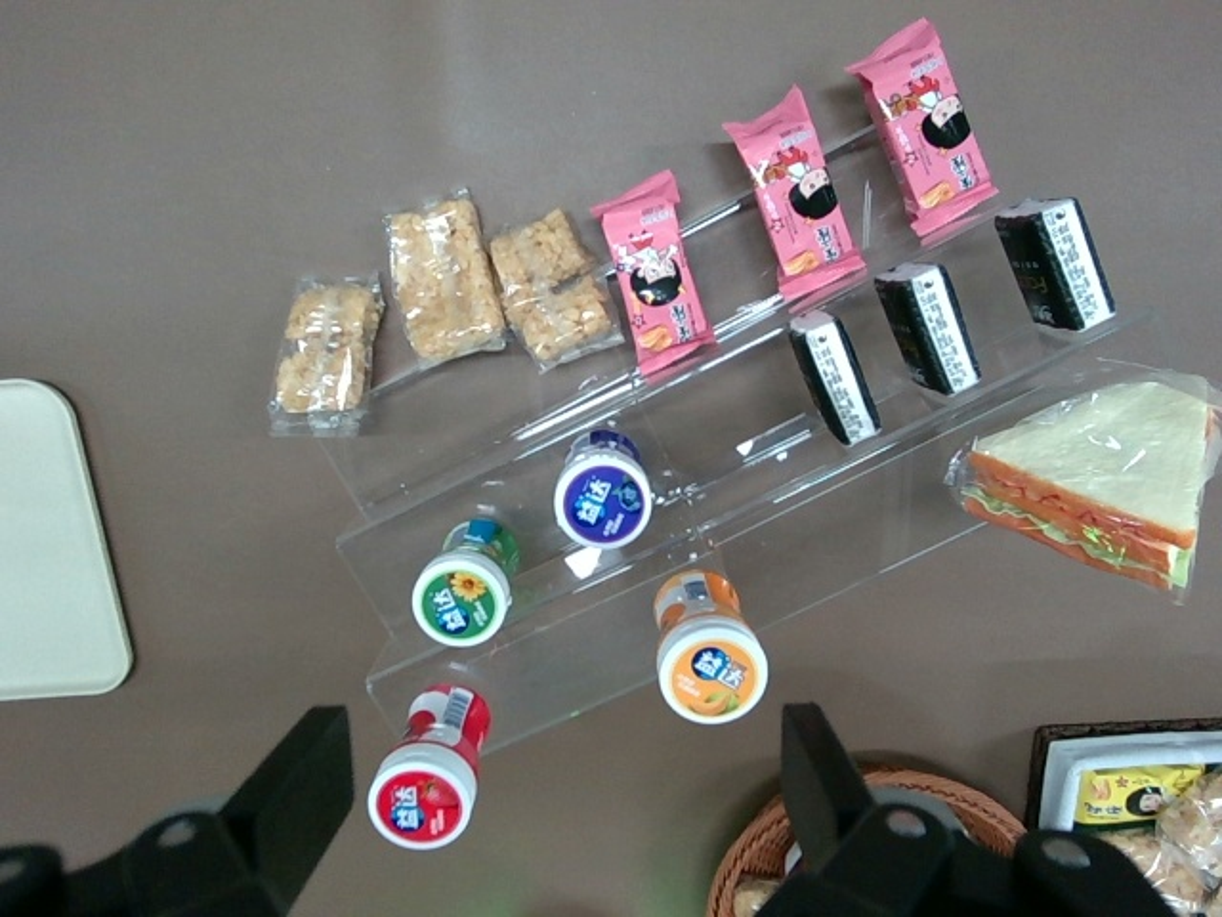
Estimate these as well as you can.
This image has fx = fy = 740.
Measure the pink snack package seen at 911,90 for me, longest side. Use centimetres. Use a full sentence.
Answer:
A ruler laid along the pink snack package seen at 911,90 would read about 12.2 cm.
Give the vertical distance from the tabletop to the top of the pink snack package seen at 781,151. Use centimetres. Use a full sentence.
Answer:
The top of the pink snack package seen at 781,151 is 6.6 cm above the tabletop.
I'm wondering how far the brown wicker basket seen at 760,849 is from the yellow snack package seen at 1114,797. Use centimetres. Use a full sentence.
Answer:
In the real scene, the yellow snack package seen at 1114,797 and the brown wicker basket seen at 760,849 are separated by 29.9 cm, point to point.
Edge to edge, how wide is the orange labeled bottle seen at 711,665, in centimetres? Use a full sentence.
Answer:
From the image, the width of the orange labeled bottle seen at 711,665 is estimated at 5.1 cm.
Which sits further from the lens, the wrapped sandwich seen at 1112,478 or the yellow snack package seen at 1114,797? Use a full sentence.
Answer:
Comparing how far the yellow snack package seen at 1114,797 and the wrapped sandwich seen at 1112,478 are from the camera, the farther is the yellow snack package.
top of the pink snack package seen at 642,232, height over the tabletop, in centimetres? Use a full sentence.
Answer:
Measured up from the tabletop, the highest point of the pink snack package seen at 642,232 is at 6.6 cm.
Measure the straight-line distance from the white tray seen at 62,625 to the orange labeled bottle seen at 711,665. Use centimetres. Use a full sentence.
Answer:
The orange labeled bottle seen at 711,665 lies at a distance from the white tray seen at 62,625 of about 56.6 cm.
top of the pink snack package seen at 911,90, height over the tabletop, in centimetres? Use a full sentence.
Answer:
The top of the pink snack package seen at 911,90 is 6.5 cm above the tabletop.
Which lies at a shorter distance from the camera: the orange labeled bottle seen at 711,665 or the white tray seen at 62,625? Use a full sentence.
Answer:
Of the orange labeled bottle seen at 711,665 and the white tray seen at 62,625, the lower depth value goes to the orange labeled bottle.
